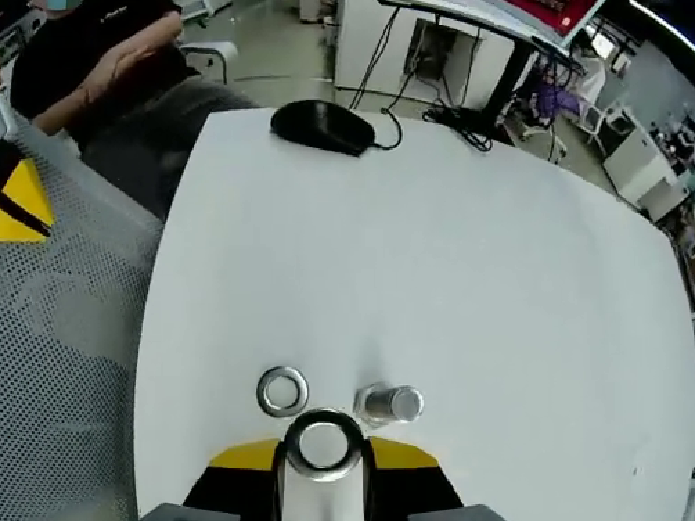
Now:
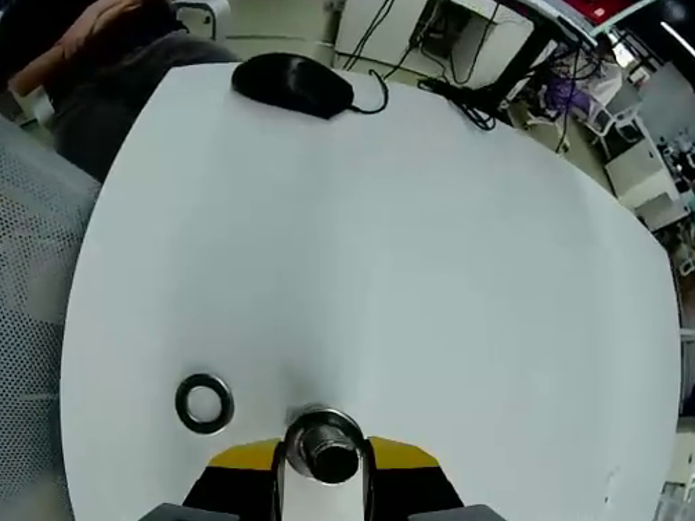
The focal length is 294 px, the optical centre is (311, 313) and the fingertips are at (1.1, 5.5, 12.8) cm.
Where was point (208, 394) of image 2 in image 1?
[285, 384]
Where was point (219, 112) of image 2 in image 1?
[263, 154]
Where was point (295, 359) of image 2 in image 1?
[336, 362]
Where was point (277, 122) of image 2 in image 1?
[311, 161]
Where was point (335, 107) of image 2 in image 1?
[360, 145]
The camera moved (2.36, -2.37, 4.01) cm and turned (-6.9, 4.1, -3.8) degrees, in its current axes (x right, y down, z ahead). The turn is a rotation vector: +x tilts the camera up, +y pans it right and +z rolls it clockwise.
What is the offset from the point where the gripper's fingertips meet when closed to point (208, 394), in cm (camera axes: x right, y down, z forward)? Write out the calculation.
Same point in image 1: (285, 384)
Lens distortion: too large to triangulate
Depth by eye ≈ 15.9 cm
Right of the camera ≈ -6.0 cm
Down from the camera ≈ 4.8 cm
From the fingertips = (right, down, depth) - fingertips = (-6.0, 4.8, 15.9) - (1.1, 5.5, 12.8) = (-7.1, -0.7, 3.1) cm
Between the fingers? no
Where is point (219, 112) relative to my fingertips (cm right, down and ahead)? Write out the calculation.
Same point in image 1: (263, 154)
Lens distortion: too large to triangulate
Depth by eye ≈ 19.9 cm
Right of the camera ≈ -7.9 cm
Down from the camera ≈ -17.1 cm
From the fingertips = (right, down, depth) - fingertips = (-7.9, -17.1, 19.9) - (1.1, 5.5, 12.8) = (-9.0, -22.6, 7.1) cm
Between the fingers? no
